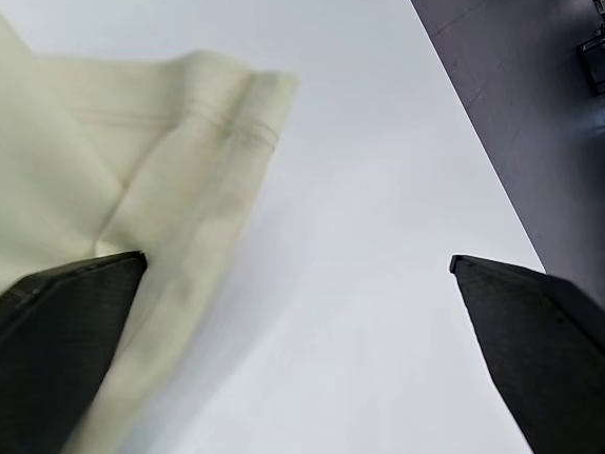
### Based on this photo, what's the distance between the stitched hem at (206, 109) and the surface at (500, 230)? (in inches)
about 9.5 inches

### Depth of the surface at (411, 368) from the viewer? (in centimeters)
about 17.1 centimeters

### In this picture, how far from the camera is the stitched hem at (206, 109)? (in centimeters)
about 11.2 centimeters

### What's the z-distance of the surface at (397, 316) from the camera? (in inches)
about 6.8 inches

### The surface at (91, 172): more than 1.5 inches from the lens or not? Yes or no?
yes

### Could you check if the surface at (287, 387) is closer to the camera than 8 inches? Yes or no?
yes

